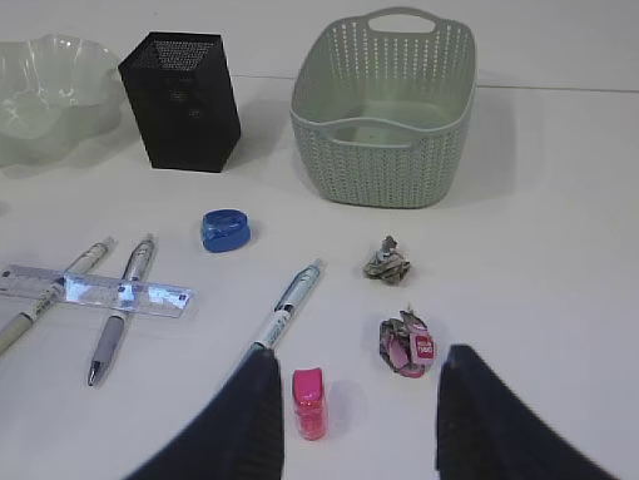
In 'from the camera, the pink pencil sharpener near column 307, row 381 is on the ___ of the ruler near column 18, row 281', which option is correct, left or right?
right
Treated as a south-up map, would the pen near column 90, row 258 lie to the north of the pink pencil sharpener near column 307, row 381?
no
If motion from the ruler near column 18, row 281's position to the pink pencil sharpener near column 307, row 381's position continued one more equal step, would it end up to the left or right of the pink pencil sharpener near column 307, row 381?
right
Which way, right or left, should the robot turn its wrist to bring the pen near column 90, row 258 to the middle of the picture?
left
